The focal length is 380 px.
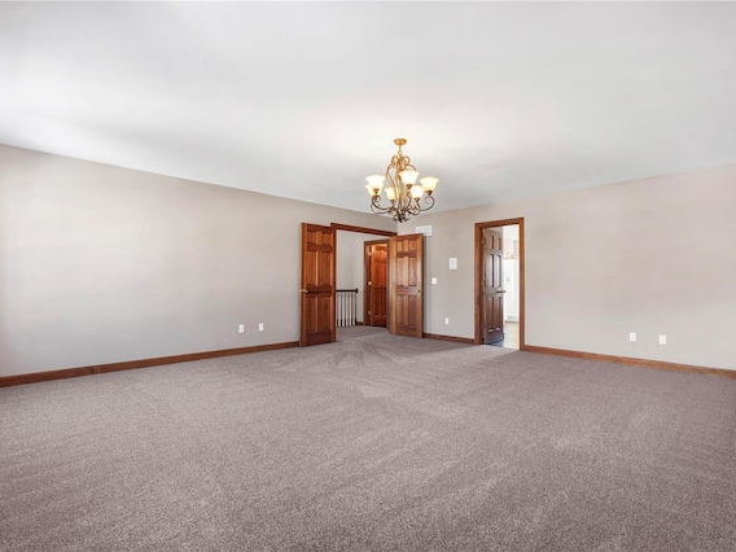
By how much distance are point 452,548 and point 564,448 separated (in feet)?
4.25

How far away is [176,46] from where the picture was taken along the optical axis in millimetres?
2314

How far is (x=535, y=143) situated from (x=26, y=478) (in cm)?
465

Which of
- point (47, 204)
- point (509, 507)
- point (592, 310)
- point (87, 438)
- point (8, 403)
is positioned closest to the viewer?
point (509, 507)

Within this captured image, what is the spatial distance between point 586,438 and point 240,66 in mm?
3477

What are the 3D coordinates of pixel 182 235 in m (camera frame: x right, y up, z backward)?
(-2.54, 0.56, -5.32)

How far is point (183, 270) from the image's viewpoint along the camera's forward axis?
5334 millimetres

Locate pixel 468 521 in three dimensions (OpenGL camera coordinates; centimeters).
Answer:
(47, -115, -174)

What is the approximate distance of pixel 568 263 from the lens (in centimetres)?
555

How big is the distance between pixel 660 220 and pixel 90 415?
6.55 meters

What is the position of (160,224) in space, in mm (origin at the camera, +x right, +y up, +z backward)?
(-2741, 679, -5137)

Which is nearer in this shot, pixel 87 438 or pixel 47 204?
pixel 87 438

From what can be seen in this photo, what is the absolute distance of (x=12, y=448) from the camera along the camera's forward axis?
104 inches

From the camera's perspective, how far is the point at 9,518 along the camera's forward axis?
1879 millimetres

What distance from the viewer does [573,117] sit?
3115mm

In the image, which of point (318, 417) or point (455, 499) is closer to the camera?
point (455, 499)

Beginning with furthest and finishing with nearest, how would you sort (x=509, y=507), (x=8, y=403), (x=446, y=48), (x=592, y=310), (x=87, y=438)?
(x=592, y=310) > (x=8, y=403) > (x=87, y=438) > (x=446, y=48) > (x=509, y=507)

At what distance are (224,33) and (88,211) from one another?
11.6 feet

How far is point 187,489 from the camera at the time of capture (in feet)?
6.84

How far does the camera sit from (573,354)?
214 inches

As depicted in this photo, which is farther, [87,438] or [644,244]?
[644,244]

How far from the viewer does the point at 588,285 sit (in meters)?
5.33

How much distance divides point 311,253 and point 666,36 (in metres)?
5.41
